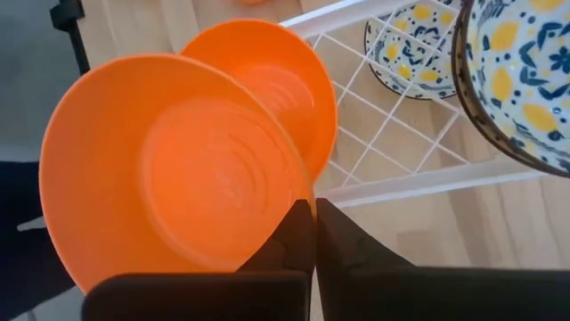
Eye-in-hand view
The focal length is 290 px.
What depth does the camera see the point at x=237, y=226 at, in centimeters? 14.6 cm.
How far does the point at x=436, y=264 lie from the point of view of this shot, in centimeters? 35.2 cm.
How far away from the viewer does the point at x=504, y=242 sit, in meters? 0.329 m.
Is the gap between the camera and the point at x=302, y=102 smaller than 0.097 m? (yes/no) No.
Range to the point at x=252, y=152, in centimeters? 13.8 cm.
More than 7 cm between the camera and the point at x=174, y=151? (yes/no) Yes.
